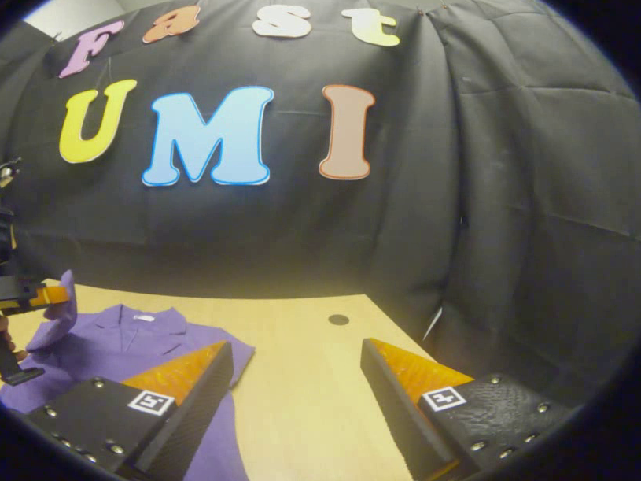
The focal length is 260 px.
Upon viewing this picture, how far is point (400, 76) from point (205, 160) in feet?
2.247

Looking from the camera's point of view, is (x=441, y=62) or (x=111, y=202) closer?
(x=111, y=202)

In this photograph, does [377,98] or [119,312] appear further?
[377,98]

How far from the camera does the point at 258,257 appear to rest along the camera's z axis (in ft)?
2.143

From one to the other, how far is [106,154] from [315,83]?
642 mm

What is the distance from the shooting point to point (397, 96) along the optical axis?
2.131 feet

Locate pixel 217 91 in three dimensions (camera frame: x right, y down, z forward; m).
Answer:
(-0.266, -0.450, 0.517)

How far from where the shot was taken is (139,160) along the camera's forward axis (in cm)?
50.8

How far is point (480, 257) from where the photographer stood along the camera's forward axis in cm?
62.5

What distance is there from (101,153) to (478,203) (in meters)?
1.100

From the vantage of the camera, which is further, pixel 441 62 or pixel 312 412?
pixel 441 62

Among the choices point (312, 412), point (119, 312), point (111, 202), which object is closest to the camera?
point (312, 412)

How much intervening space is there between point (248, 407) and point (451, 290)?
2.303 feet

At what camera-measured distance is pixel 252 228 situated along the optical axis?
62.7 cm

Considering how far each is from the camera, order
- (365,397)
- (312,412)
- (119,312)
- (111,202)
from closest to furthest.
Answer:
(312,412) < (365,397) < (119,312) < (111,202)

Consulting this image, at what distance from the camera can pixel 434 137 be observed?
661 millimetres

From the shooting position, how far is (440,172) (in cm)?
67.8

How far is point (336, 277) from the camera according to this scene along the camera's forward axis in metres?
0.733

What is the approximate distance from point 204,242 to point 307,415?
0.515 metres

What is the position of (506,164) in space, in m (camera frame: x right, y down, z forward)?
(0.534, -0.230, 0.537)

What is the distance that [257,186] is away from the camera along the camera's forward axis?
0.602 m

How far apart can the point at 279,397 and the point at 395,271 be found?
53.8cm

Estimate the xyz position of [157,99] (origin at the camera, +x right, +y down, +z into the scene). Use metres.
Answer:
(-0.439, -0.440, 0.478)
